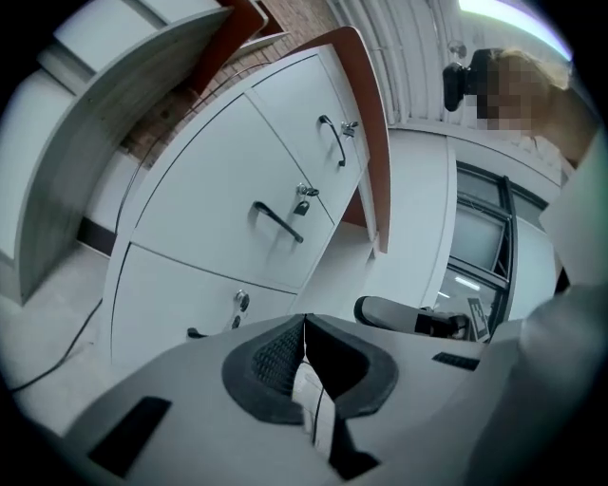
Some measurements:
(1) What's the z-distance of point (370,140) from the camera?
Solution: about 13.1 in
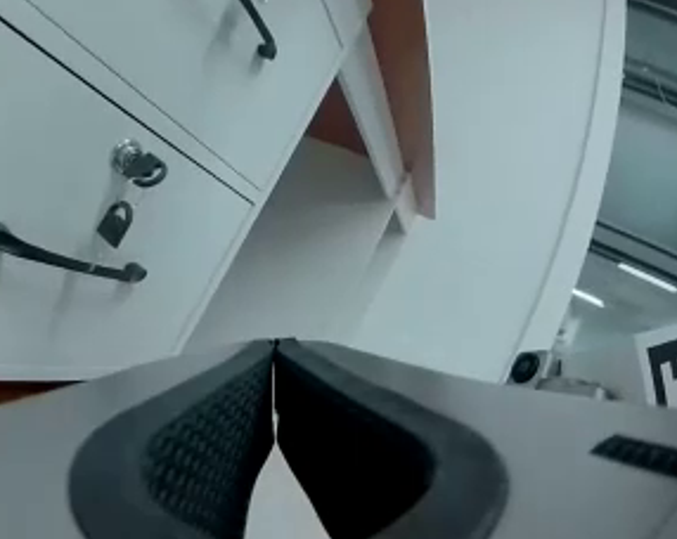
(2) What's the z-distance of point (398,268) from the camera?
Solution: about 47.4 in
